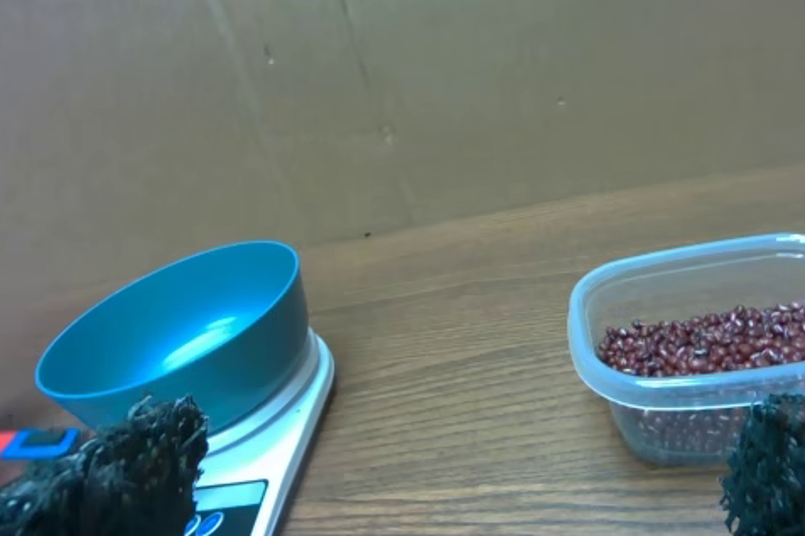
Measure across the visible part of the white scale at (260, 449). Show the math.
True size ≈ 4.9 cm
Opposite edges: (232, 426), (304, 456)
Size in pixels = √((304 - 232)² + (456 - 426)²) = 78 px
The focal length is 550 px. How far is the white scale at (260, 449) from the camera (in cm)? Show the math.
Distance from the camera = focal length · true size / size in pixels = 550 · 4.9 / 78 = 34.6 cm
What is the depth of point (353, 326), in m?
0.485
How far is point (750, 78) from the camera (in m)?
0.537
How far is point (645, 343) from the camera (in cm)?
32.2
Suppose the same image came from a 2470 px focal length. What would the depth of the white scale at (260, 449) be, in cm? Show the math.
Distance from the camera = focal length · true size / size in pixels = 2470 · 4.9 / 78 = 155.2 cm
